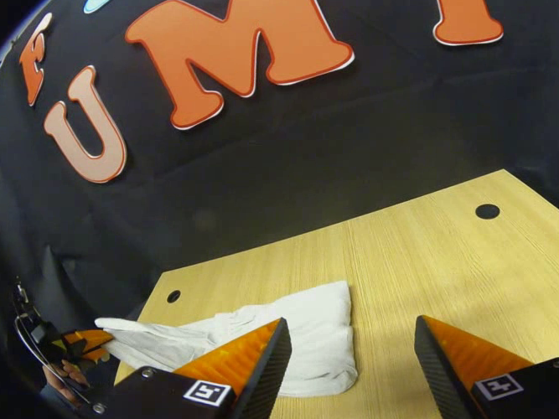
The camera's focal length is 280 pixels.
farther from camera: the trousers located at (322, 334) or the spot at (194, 231)? -> spot at (194, 231)
farther from camera: the light wooden table located at (518, 292) or the spot at (208, 320)? -> spot at (208, 320)
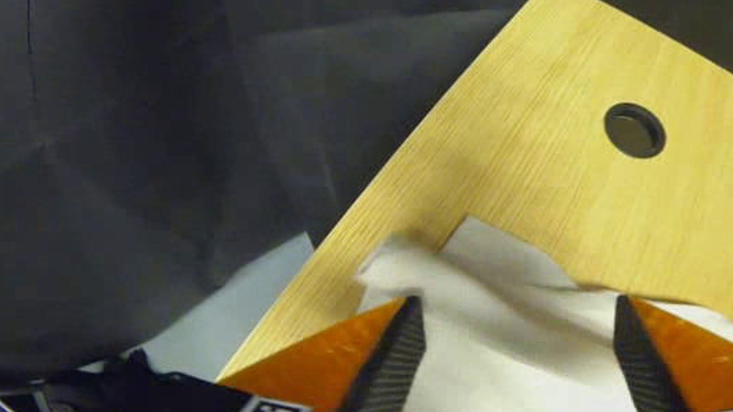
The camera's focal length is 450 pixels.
farther from camera: the spot at (638, 357) or the spot at (257, 62)? -> spot at (257, 62)
farther from camera: the spot at (548, 328) or the spot at (197, 235)? -> spot at (197, 235)
